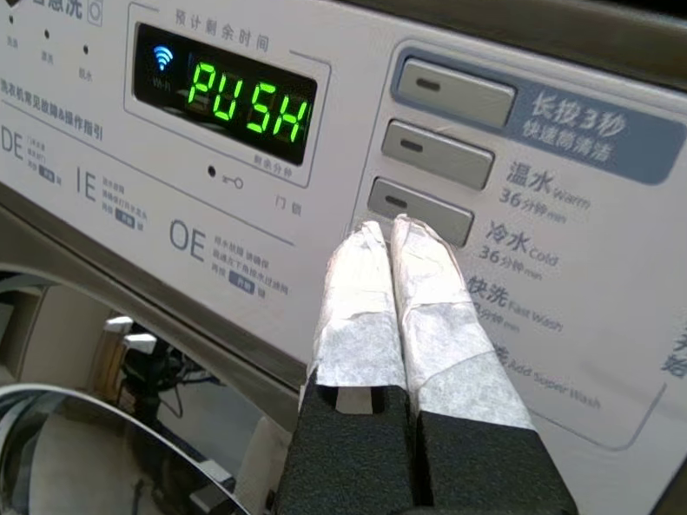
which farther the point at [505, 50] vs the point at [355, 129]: The point at [355, 129]
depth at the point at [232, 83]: 16.7 cm
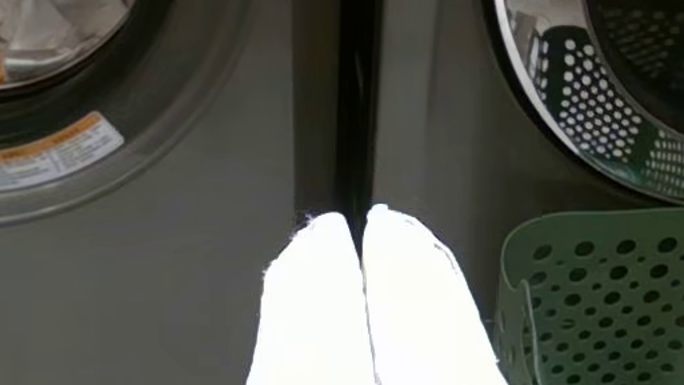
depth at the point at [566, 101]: 72.8 cm
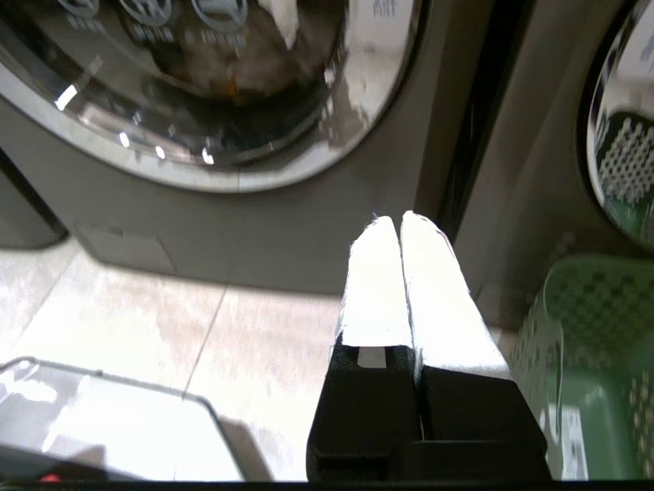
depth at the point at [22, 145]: 65.4 cm
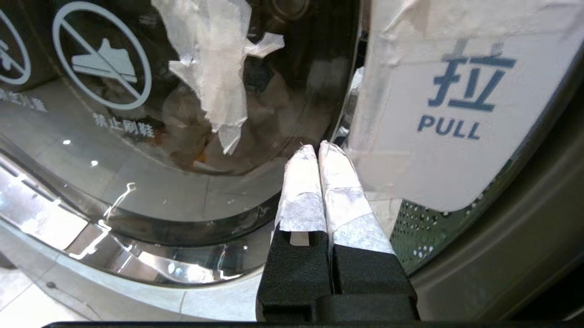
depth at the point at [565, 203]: 12.0 cm
